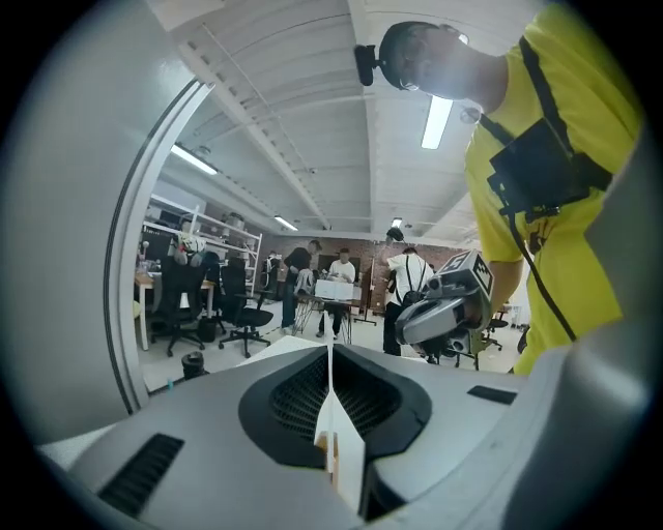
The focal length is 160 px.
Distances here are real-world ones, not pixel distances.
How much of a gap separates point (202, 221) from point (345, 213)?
11.855 ft

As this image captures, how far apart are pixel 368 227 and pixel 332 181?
2564 millimetres

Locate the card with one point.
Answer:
(335, 414)

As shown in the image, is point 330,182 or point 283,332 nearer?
point 283,332

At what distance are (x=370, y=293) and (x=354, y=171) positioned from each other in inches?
143.83

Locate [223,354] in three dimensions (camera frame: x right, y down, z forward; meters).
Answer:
(-1.243, 1.037, 1.439)

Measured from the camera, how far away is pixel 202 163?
1.72 meters

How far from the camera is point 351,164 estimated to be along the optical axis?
2366 mm

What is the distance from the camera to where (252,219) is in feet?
14.43

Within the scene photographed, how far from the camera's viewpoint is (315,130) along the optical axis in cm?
173.2

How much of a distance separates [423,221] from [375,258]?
189.3cm

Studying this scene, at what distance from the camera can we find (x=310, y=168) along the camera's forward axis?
2575 mm

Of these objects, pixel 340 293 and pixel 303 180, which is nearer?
pixel 340 293

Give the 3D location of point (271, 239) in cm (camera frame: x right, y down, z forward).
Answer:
(-225.5, -93.8, 565.5)

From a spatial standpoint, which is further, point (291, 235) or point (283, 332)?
point (291, 235)

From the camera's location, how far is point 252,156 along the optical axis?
7.437 feet

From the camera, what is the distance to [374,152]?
71.22 inches

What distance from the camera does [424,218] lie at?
3986 millimetres
